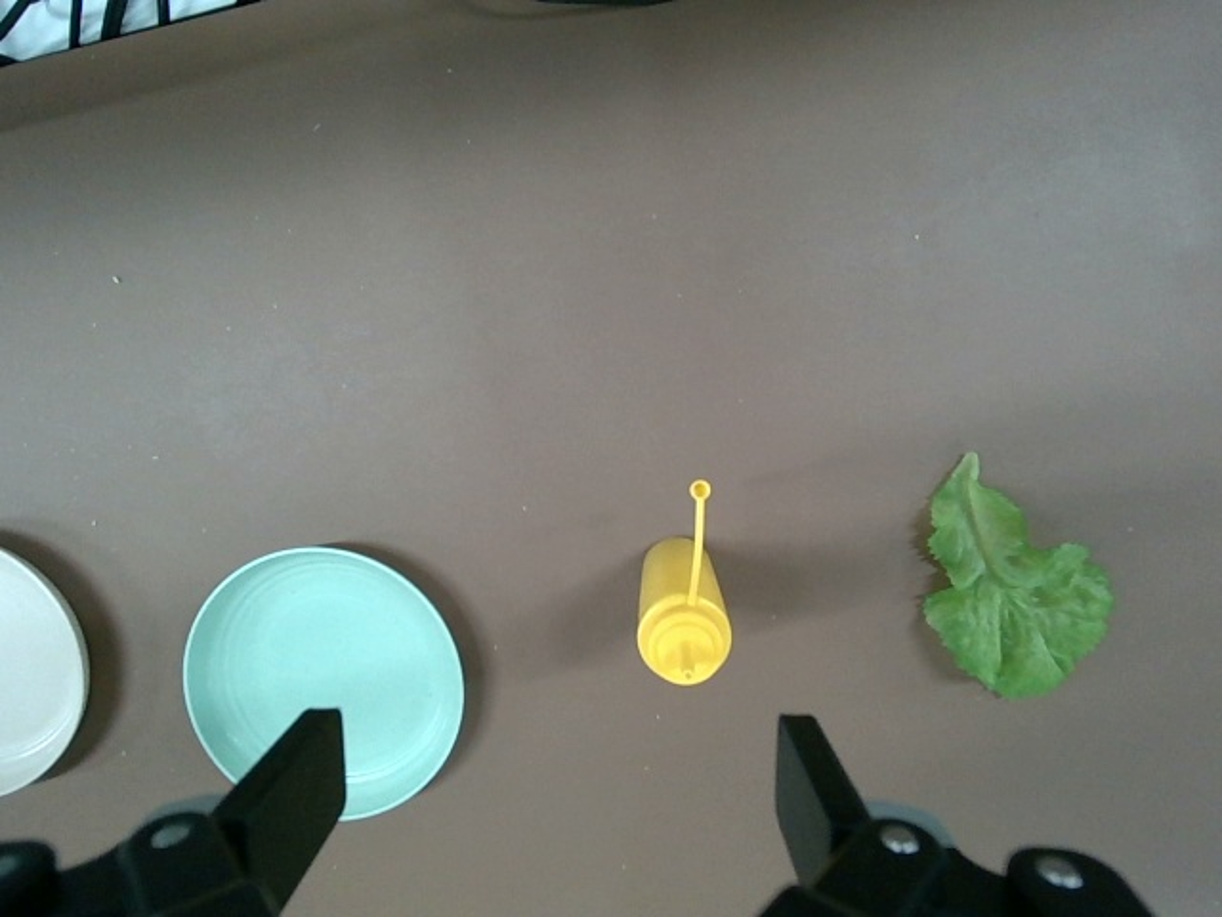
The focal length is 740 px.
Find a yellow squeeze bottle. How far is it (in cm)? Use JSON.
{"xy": [684, 621], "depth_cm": 36.8}
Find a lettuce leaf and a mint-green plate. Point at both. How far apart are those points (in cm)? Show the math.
Lettuce leaf: at (1024, 610), depth ≈ 49.5 cm
Mint-green plate: at (312, 625), depth ≈ 52.7 cm
Difference in the image plane ≈ 49.4 cm
Depth difference = 52.7 - 49.5 = 3.2 cm
Straight-line distance = sqrt(difference in the image plane^2 + depth difference^2) = sqrt(49.4^2 + 3.2^2) = 49.5 cm
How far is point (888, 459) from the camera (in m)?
0.501
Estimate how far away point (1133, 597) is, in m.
0.504
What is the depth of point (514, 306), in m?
0.501
